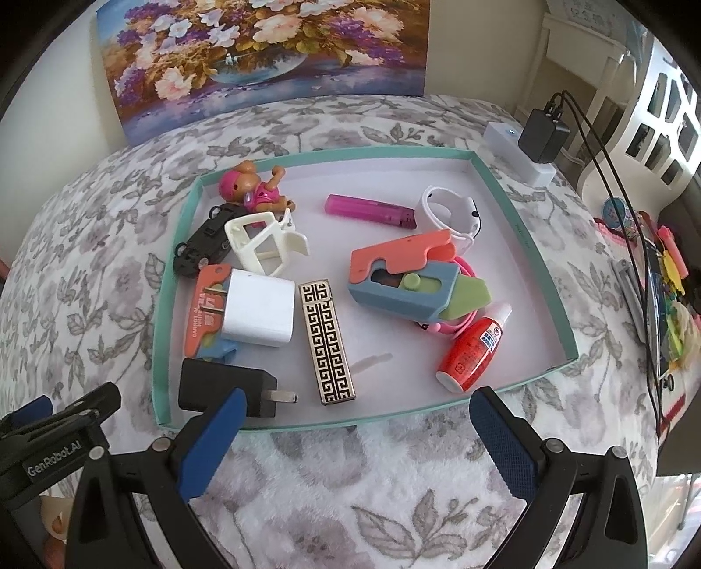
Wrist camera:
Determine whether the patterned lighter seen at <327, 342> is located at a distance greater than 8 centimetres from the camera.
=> yes
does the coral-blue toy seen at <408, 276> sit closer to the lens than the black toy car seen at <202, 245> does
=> yes
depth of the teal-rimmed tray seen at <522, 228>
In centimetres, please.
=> 19.4 centimetres
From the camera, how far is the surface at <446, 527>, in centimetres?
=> 12.6 centimetres
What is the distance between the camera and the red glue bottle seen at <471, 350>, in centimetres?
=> 15.5 centimetres
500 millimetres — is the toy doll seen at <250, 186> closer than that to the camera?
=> yes
